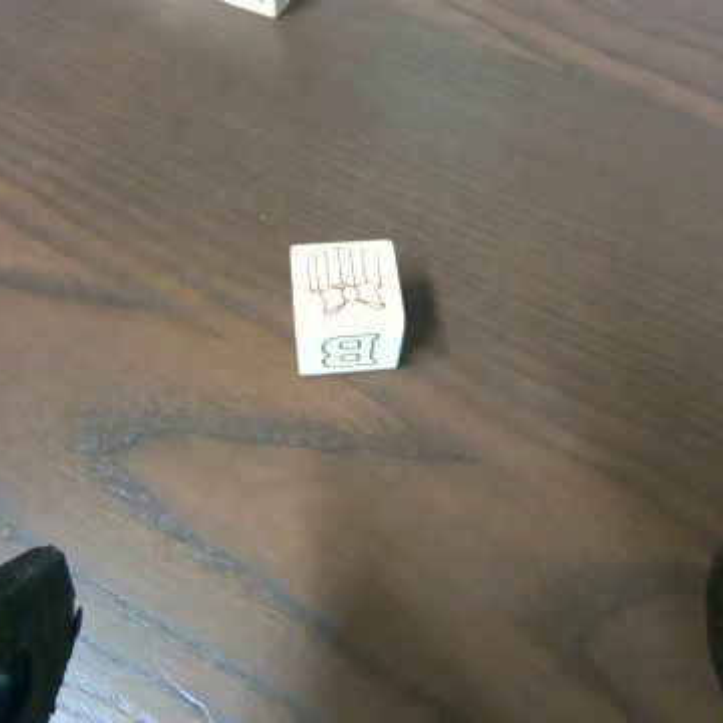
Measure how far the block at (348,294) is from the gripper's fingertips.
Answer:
103 millimetres
